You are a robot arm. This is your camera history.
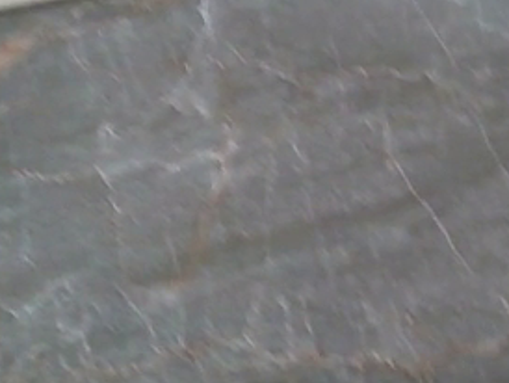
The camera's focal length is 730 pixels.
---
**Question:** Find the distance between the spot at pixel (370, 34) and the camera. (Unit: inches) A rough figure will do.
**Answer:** about 7 inches

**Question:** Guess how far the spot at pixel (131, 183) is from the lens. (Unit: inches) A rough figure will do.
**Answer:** about 7 inches

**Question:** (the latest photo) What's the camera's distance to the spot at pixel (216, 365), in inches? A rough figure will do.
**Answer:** about 6 inches

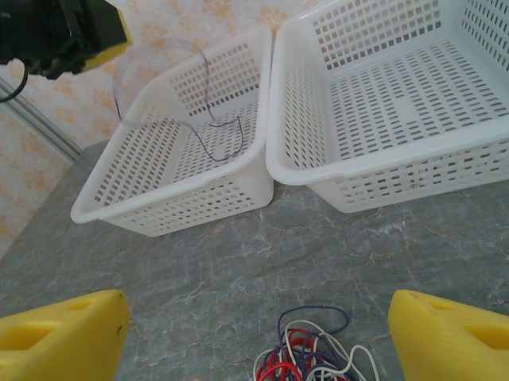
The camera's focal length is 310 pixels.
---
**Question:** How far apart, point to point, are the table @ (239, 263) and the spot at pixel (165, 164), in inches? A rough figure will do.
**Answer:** about 10 inches

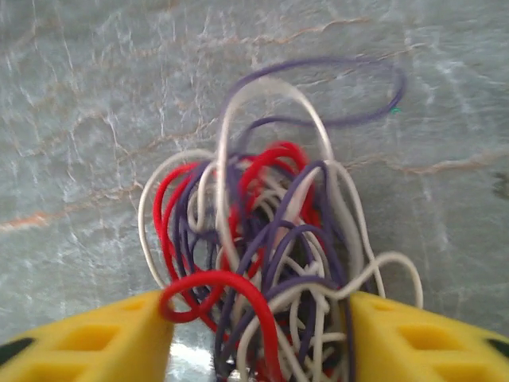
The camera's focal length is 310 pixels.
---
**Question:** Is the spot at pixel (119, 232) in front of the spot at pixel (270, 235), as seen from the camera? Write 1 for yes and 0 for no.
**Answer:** 0

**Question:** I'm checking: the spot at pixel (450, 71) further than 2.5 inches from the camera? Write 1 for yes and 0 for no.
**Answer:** 1

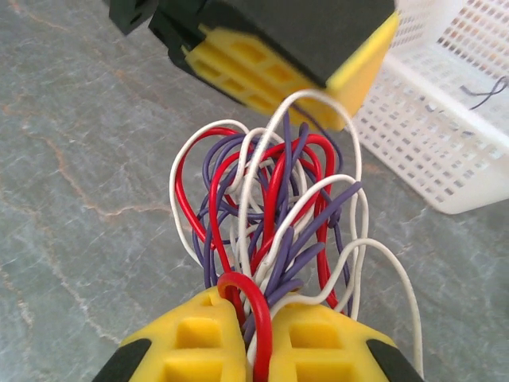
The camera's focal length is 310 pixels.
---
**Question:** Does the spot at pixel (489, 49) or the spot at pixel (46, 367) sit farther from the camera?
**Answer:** the spot at pixel (489, 49)

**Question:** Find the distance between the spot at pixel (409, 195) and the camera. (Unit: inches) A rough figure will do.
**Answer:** about 11 inches

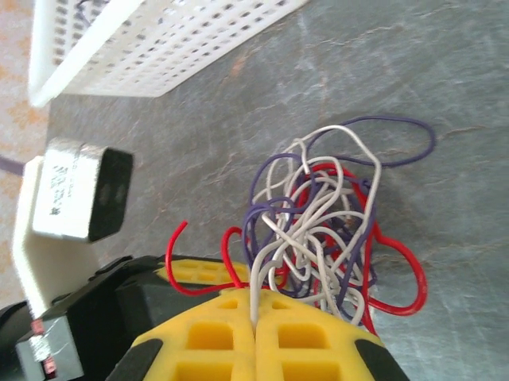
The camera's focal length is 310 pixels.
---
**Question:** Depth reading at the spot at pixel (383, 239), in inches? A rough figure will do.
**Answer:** about 6 inches

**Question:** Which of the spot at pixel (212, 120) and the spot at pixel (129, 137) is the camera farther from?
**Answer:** the spot at pixel (129, 137)

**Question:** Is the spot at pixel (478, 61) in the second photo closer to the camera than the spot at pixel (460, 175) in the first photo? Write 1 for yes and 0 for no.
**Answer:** 0

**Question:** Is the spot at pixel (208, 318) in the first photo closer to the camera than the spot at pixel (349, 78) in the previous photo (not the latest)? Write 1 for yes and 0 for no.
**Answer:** 0

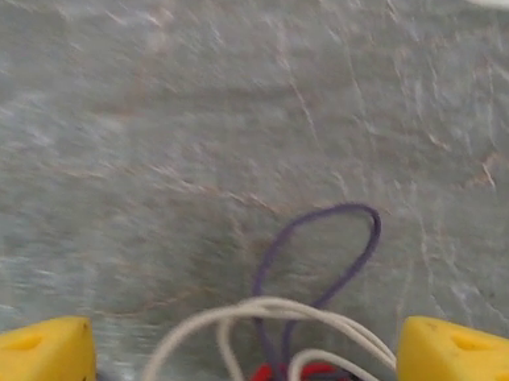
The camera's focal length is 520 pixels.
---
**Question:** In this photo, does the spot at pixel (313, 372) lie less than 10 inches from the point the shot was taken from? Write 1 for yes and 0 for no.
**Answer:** 1

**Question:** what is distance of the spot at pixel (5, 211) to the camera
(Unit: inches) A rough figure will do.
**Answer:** about 6 inches

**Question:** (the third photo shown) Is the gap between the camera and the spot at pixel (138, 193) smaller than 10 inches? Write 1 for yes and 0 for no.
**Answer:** 1

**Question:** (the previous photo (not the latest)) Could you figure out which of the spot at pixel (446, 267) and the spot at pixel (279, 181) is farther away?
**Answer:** the spot at pixel (279, 181)

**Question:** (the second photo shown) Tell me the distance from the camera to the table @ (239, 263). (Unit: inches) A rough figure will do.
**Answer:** about 14 inches

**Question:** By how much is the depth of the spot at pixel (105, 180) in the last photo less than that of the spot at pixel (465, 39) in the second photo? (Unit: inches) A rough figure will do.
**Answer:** 10 inches

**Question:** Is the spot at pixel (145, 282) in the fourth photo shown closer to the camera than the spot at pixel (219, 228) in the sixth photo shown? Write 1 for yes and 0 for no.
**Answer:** 0

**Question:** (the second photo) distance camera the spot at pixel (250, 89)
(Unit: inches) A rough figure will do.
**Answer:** about 22 inches

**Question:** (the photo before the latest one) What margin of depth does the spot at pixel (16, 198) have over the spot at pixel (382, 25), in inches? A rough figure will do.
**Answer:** about 17 inches

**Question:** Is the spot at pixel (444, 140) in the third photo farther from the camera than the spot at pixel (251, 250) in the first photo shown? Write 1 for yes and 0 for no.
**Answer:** 0

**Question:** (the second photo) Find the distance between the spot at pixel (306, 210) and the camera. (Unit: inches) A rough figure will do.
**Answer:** about 14 inches

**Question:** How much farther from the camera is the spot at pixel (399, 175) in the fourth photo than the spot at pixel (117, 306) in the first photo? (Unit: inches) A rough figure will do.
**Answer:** 5 inches

